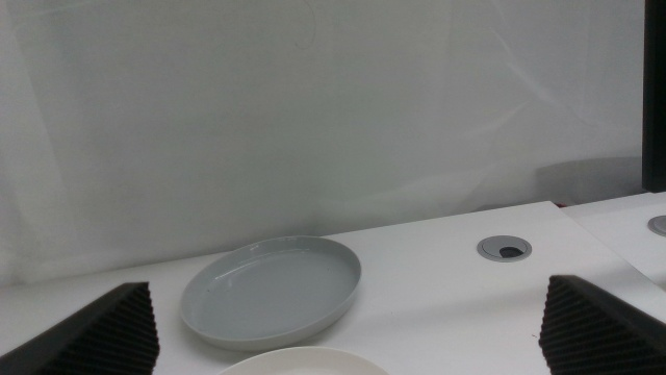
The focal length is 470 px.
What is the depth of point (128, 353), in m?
0.102
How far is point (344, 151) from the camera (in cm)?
60.2
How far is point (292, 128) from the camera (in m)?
0.582
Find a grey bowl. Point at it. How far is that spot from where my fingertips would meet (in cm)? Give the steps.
Where the fingertips would meet: pixel (359, 312), depth ≈ 11.9 cm
Grey bowl: pixel (273, 289), depth ≈ 50.6 cm
Ahead = object depth - fingertip depth = 50.6 - 11.9 = 38.7 cm
Right of the fingertips ≈ -7.1 cm
Down from the fingertips ≈ 7.8 cm
Straight-line distance = √(ahead² + right² + down²) = √(38.7² + (-7.1)² + 7.8²) = 40.1 cm
